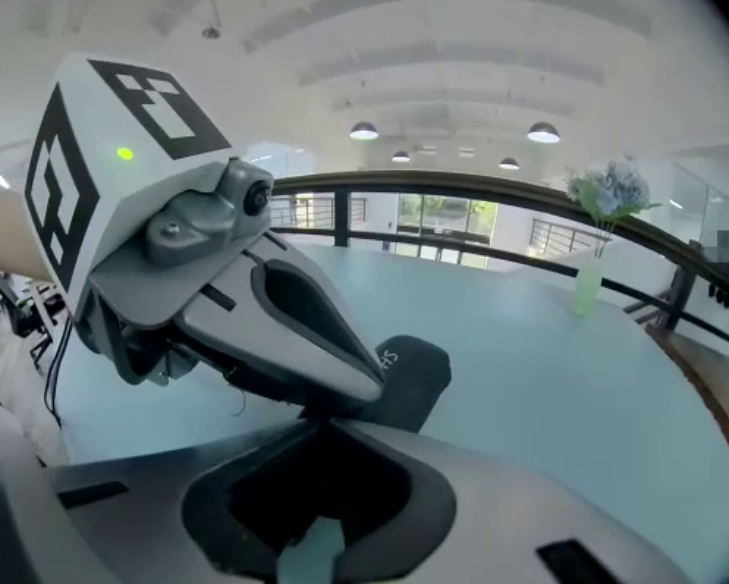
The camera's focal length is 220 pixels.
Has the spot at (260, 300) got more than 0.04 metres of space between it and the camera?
Yes
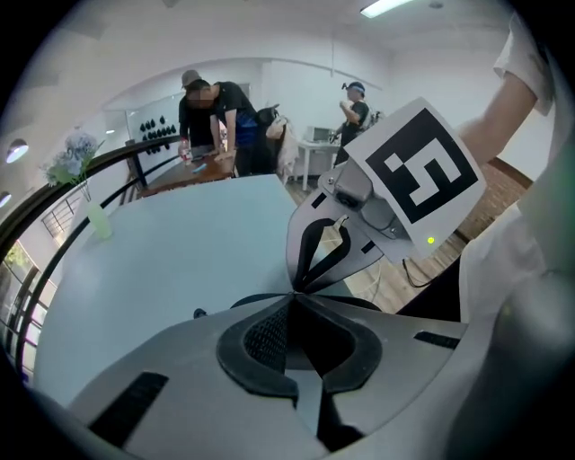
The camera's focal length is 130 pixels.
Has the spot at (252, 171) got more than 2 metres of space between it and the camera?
No
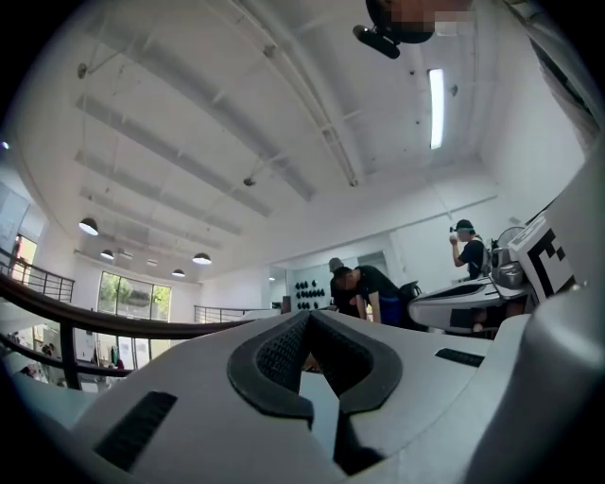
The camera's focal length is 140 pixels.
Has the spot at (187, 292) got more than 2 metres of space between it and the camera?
Yes
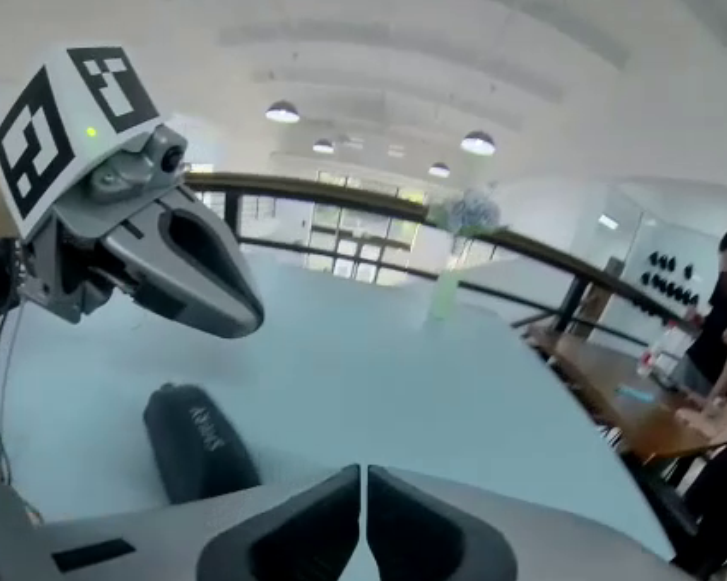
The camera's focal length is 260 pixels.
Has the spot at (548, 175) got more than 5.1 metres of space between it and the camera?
No
